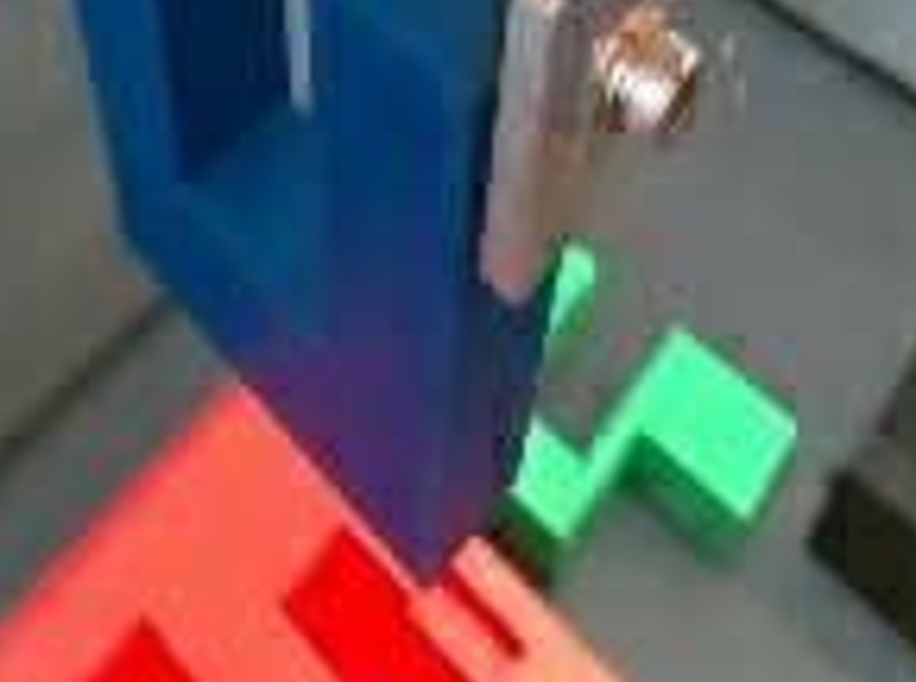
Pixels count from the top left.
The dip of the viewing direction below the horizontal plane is 51°.
